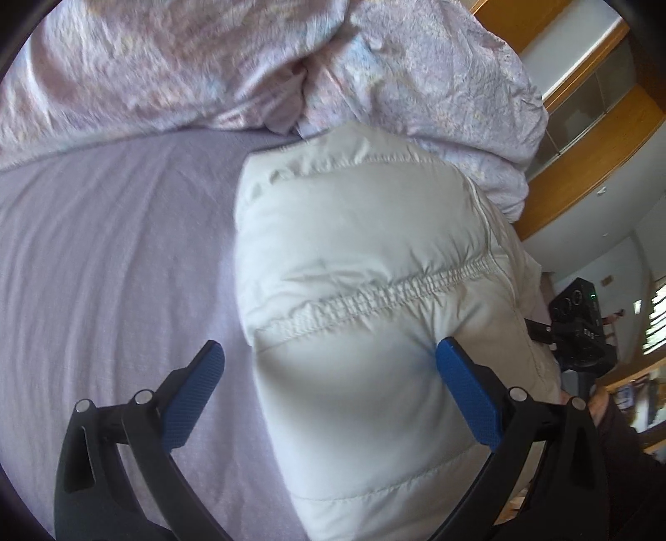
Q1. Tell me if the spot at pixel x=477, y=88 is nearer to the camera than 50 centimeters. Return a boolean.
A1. true

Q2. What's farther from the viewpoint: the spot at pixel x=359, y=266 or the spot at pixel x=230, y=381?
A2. spot at pixel x=230, y=381

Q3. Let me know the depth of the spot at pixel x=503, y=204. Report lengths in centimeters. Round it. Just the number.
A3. 46

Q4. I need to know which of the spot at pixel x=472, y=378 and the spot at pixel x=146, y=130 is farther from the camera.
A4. spot at pixel x=146, y=130

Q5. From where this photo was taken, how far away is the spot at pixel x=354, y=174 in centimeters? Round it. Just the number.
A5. 15

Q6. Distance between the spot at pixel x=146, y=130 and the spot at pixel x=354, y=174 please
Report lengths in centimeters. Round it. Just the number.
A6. 25

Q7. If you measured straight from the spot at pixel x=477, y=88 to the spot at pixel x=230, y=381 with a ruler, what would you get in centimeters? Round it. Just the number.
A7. 47

